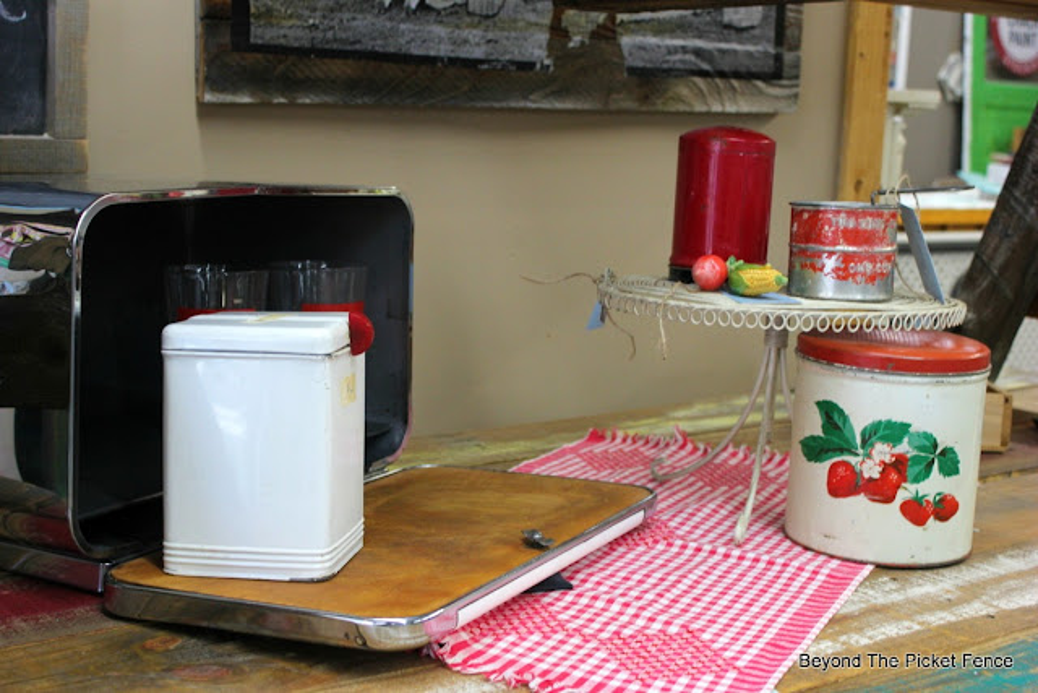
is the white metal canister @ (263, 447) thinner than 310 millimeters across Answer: Yes.
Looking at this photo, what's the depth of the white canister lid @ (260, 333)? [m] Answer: 1.450 meters.
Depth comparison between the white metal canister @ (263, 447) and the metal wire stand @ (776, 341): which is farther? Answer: The metal wire stand.
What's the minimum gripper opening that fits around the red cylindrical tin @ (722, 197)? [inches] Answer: 3.5 inches.
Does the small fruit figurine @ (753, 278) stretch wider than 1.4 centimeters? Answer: Yes.
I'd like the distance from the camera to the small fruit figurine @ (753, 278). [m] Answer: 1.693 meters.
